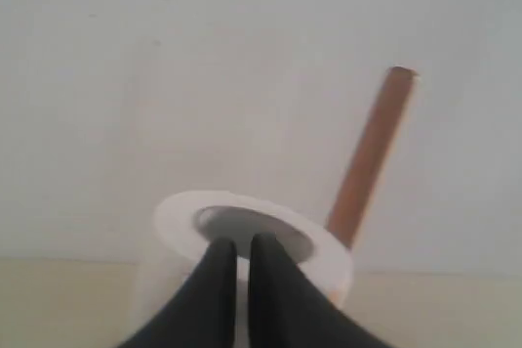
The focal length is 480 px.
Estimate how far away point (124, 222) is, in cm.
59.6
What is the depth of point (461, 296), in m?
0.78
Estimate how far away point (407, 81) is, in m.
0.36
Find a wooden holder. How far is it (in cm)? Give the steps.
Position in the image: (372, 155)
Edges: (355, 149), (385, 161)
Apparent size = sqrt((385 - 355)**2 + (161 - 149)**2) = 32 px
Actual size ~ 2.3 cm
Depth = focal length * actual size / apparent size = 480 * 2.3 / 32 = 34.5 cm
